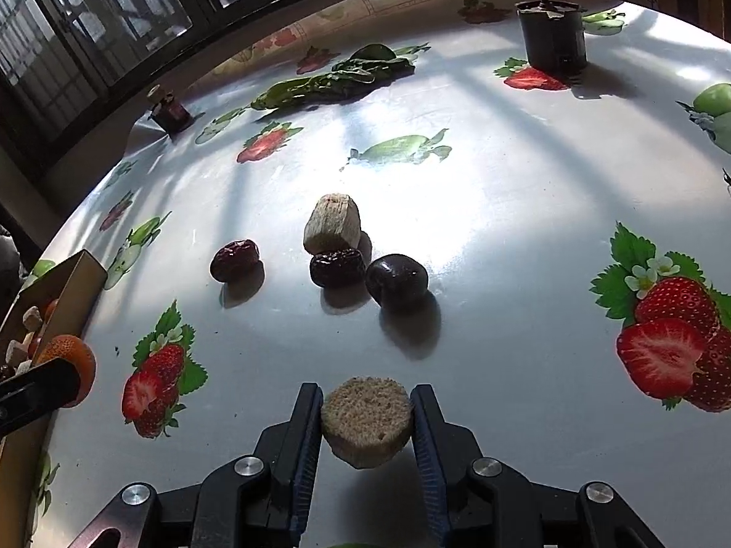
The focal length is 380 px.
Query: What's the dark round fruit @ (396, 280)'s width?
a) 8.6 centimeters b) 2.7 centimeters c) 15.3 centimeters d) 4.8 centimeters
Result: b) 2.7 centimeters
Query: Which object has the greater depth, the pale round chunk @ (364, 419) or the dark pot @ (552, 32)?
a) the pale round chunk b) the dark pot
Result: b) the dark pot
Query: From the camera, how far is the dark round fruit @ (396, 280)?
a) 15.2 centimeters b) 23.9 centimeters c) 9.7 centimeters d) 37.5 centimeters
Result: a) 15.2 centimeters
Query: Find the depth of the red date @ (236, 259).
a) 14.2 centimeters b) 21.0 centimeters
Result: b) 21.0 centimeters
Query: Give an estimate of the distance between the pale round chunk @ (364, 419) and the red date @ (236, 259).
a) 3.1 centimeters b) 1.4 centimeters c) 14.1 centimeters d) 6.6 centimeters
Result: c) 14.1 centimeters
